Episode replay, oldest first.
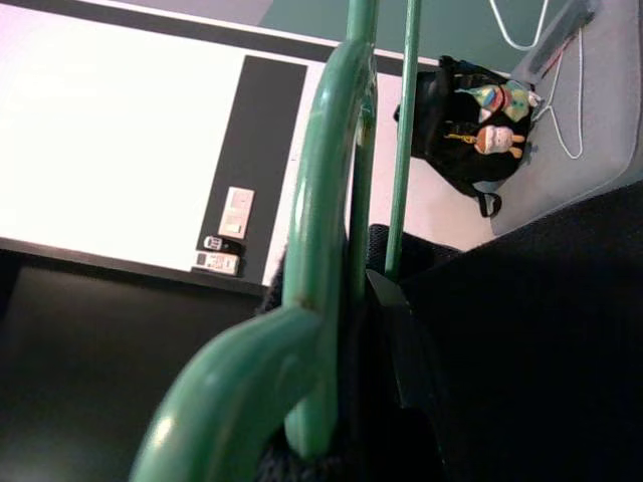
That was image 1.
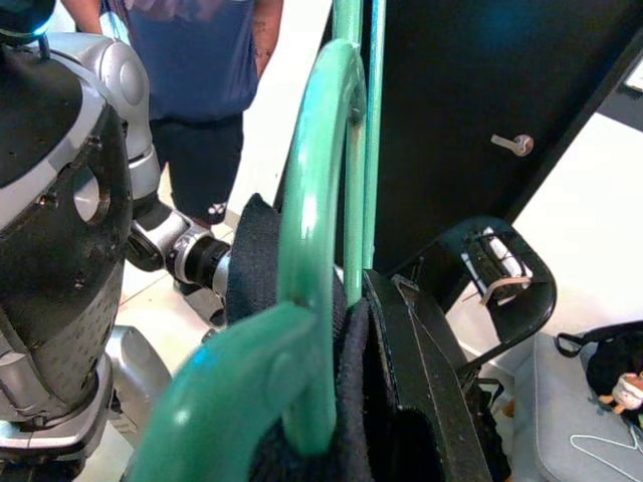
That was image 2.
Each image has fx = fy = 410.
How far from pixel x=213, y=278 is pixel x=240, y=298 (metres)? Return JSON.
{"estimate_m": 0.39}
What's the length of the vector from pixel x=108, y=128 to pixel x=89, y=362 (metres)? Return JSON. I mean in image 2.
{"estimate_m": 0.20}
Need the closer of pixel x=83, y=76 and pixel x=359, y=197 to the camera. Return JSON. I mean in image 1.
{"estimate": "pixel x=359, y=197"}
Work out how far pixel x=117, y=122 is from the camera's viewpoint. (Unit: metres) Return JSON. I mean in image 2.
{"estimate_m": 0.30}
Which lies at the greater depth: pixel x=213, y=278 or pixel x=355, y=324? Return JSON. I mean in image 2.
{"estimate": "pixel x=213, y=278"}
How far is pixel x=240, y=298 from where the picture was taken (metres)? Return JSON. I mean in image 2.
{"estimate_m": 0.08}
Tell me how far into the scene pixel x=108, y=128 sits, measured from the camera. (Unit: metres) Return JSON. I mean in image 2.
{"estimate_m": 0.28}
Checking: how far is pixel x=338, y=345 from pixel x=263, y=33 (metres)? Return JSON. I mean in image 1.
{"estimate_m": 1.55}
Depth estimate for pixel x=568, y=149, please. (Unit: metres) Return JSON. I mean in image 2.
{"estimate_m": 1.07}
